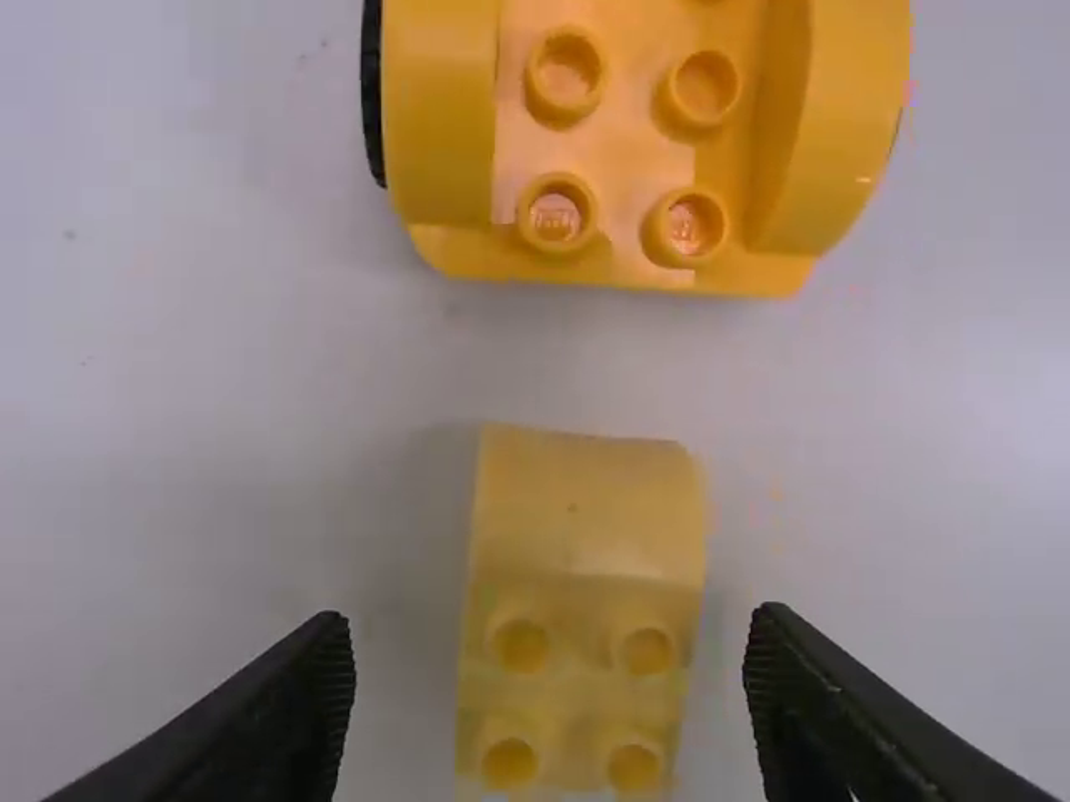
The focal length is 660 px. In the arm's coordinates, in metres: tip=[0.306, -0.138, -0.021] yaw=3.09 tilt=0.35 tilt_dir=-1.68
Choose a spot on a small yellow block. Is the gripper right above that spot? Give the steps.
Small yellow block: pixel (577, 568)
Spot straight below the gripper: (552, 644)
Gap right in the picture ≈ 0.002 m
Gap up in the picture ≈ 0.016 m
Picture right, in the arm's axes = (cos(yaw), sin(yaw)) = (cos(3.09), sin(3.09)) = (-0.999, 0.052)
Picture up, in the arm's axes = (-sin(yaw), cos(yaw)) = (-0.052, -0.999)
Move = gap right · picture right + gap up · picture up = 0.002 · (-0.999, 0.052) + 0.016 · (-0.052, -0.999) = (-0.003, -0.016) m
Goal = tip + move = (0.306, -0.138) + (-0.003, -0.016) = (0.303, -0.154) m
Length of the move = √((-0.003)² + (-0.016)²) = 0.016 m
Lined up (within 0.02 m)? 0.016 < 0.02, so yes
